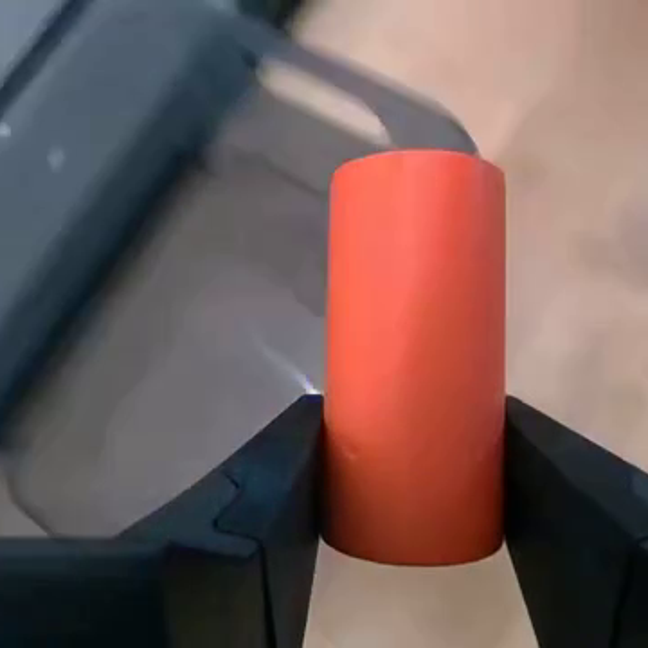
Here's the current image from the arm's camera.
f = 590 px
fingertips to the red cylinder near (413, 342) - 0.028 metres
